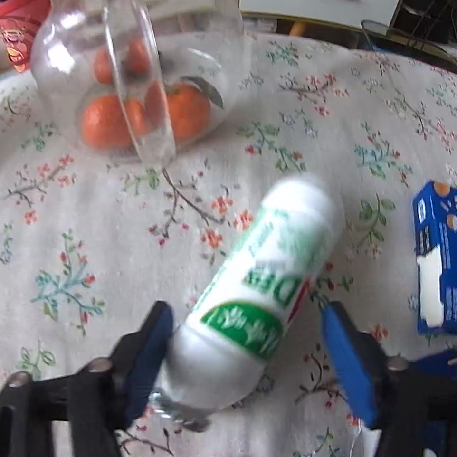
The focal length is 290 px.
From this vantage point, how far off is the green label located at column 245, row 324? Reply in plain English.
From where the picture was taken, the green label located at column 245, row 324 is about 96 mm away.

will need to grip the green label located at column 245, row 324, how wide is it
Reply in plain English.
Edge to edge, the green label located at column 245, row 324 spans 15 mm.

Depth to the floral cloth located at column 52, row 247, please. Reply in plain English.
The floral cloth located at column 52, row 247 has a depth from the camera of 139 mm.

If you stretched a string from the green label located at column 245, row 324 straight to the floral cloth located at column 52, row 247, how long would it be? Reply in plain English.
The distance of the green label located at column 245, row 324 from the floral cloth located at column 52, row 247 is about 119 mm.

